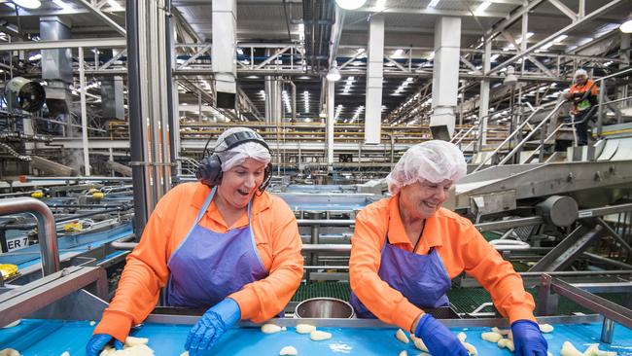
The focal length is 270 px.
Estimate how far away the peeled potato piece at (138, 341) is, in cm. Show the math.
Opposite edges: (125, 341), (148, 341)
Real size ≈ 9.0 cm
Apparent size = 148 − 125 = 23 px
Distance = focal length × real size / apparent size = 270 × 9.0 / 23 = 105.7 cm
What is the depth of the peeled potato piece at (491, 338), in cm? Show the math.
Opposite edges: (481, 333), (502, 338)
Real size ≈ 9.1 cm
Apparent size = √((502 − 481)² + (338 − 333)²) = 22 px
Distance = focal length × real size / apparent size = 270 × 9.1 / 22 = 111.7 cm
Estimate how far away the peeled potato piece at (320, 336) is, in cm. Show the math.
Opposite edges: (309, 335), (332, 335)
Real size ≈ 9.6 cm
Apparent size = 332 − 309 = 23 px
Distance = focal length × real size / apparent size = 270 × 9.6 / 23 = 112.7 cm
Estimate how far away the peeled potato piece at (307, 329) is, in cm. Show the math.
Opposite edges: (295, 328), (315, 328)
Real size ≈ 8.9 cm
Apparent size = 315 − 295 = 20 px
Distance = focal length × real size / apparent size = 270 × 8.9 / 20 = 120.2 cm
